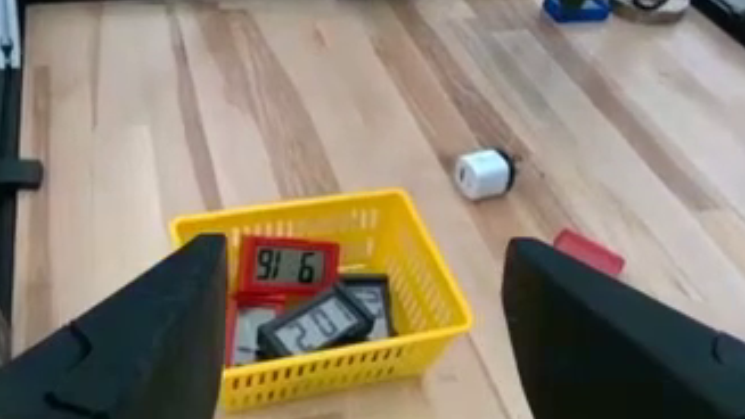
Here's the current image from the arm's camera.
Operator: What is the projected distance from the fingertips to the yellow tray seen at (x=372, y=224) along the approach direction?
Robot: 33.8 cm
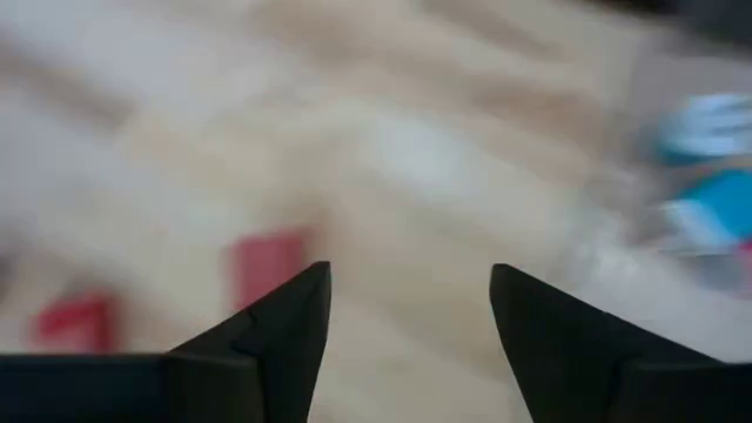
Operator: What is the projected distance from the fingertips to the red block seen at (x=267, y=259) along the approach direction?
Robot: 11.8 cm
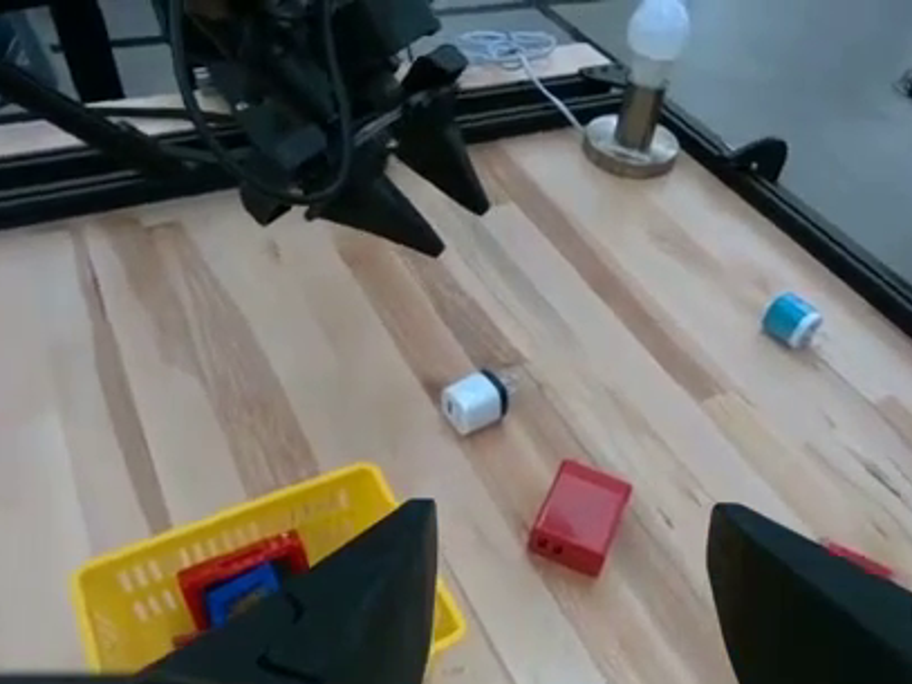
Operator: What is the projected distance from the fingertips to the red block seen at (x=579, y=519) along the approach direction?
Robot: 27.4 cm
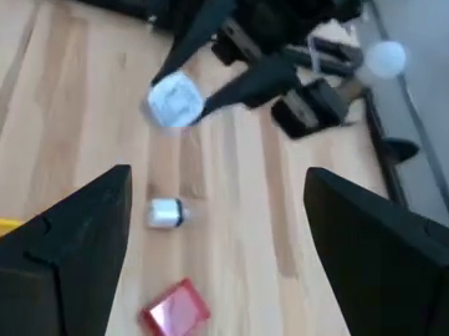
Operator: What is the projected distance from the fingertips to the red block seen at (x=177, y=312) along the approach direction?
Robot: 21.3 cm
